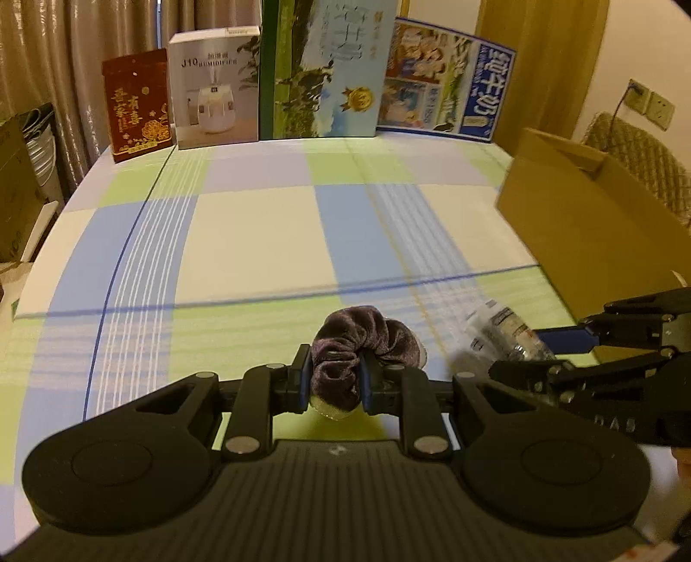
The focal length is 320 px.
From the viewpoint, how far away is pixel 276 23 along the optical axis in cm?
34.3

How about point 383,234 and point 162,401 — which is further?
point 383,234

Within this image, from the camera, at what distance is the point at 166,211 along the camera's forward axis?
0.34 meters

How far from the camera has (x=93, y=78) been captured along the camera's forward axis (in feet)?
2.83

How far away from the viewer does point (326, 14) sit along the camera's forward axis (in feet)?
1.15

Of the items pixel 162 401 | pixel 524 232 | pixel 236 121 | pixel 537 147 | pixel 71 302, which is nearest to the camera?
pixel 162 401

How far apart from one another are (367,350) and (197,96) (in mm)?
444

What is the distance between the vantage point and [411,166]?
470 millimetres

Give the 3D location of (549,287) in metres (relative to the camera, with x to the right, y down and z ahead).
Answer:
(0.247, 0.016, 0.317)

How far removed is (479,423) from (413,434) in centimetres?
1.8

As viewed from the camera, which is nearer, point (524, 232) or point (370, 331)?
point (370, 331)

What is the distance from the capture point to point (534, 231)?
34.2cm

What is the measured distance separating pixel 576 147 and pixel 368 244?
350 millimetres

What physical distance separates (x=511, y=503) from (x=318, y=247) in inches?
11.53

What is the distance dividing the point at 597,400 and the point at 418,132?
1.917 ft

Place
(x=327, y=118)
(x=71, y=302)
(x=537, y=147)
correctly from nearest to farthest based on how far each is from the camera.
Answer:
(x=71, y=302) → (x=537, y=147) → (x=327, y=118)

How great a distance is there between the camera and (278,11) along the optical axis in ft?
1.08

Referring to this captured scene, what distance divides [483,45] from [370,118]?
0.909 ft

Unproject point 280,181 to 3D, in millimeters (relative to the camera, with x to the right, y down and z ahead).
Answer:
(-73, -118, 398)

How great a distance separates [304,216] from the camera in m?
0.35

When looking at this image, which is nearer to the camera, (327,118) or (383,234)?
(383,234)

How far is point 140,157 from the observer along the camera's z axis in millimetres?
421

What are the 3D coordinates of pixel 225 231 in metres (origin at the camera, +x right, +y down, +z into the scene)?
(-0.118, -0.045, 0.322)
